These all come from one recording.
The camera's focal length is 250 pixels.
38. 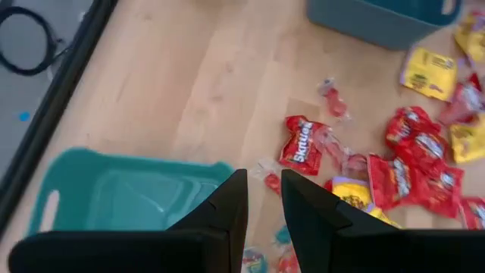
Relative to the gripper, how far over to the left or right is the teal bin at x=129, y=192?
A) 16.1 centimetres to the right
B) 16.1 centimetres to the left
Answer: B) 16.1 centimetres to the left
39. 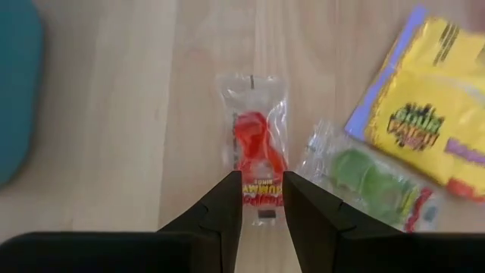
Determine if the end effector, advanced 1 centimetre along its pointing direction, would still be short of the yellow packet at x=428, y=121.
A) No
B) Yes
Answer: B) Yes
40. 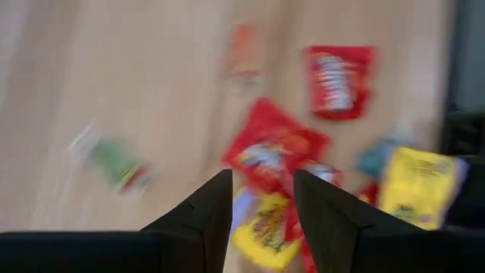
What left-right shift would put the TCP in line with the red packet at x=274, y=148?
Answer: 1.7 centimetres to the right
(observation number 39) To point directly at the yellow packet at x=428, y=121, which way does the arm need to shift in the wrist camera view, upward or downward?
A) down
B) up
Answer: B) up
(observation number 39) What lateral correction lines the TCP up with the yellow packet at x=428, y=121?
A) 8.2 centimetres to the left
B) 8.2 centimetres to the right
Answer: B) 8.2 centimetres to the right
